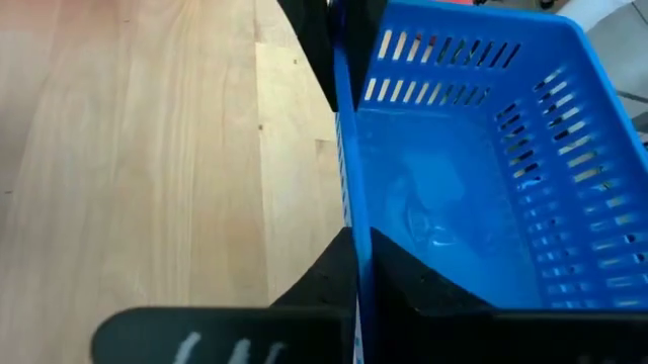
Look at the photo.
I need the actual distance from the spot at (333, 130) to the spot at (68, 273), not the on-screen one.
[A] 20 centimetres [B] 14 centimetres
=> A
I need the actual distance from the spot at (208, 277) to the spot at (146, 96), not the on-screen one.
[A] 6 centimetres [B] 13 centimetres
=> B
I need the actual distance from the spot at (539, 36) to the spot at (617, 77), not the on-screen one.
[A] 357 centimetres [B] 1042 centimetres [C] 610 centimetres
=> A
